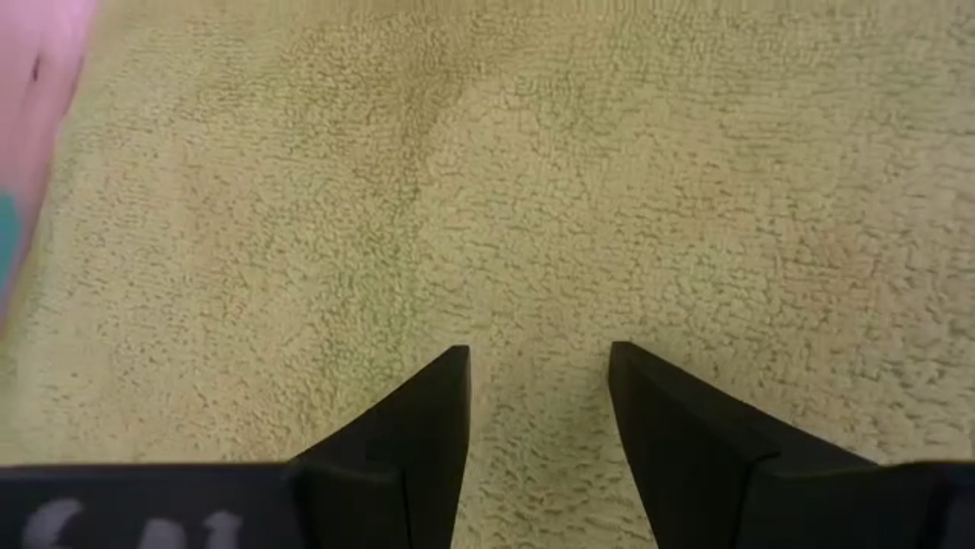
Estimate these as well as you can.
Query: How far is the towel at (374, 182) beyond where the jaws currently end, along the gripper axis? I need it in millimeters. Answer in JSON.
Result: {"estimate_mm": 44}
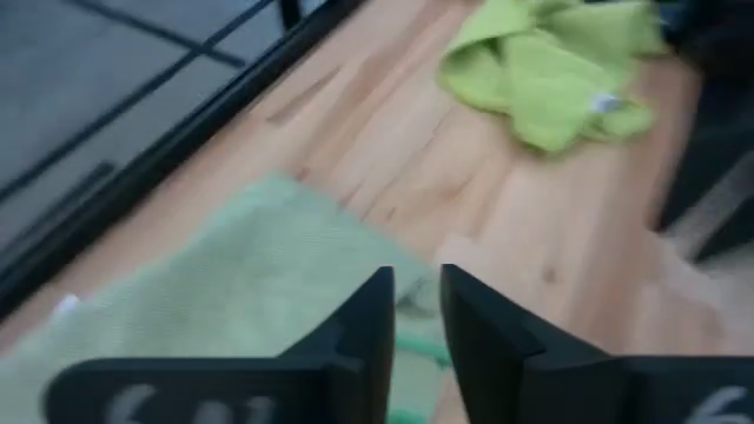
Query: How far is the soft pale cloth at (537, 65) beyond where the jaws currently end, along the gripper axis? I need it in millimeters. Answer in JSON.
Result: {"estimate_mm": 261}
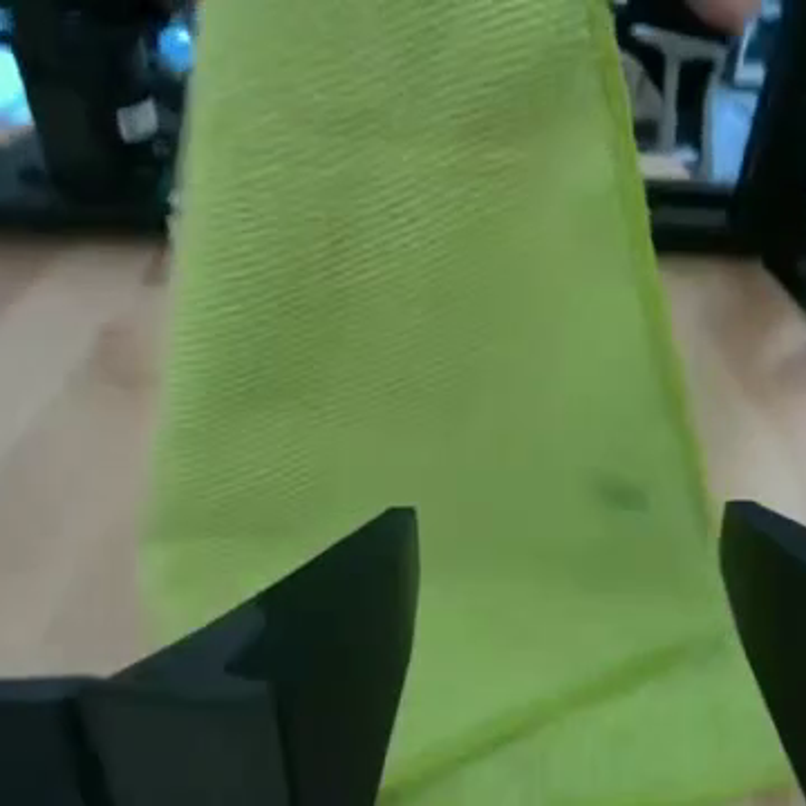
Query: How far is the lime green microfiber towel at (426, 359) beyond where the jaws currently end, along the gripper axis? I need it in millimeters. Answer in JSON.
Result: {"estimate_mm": 76}
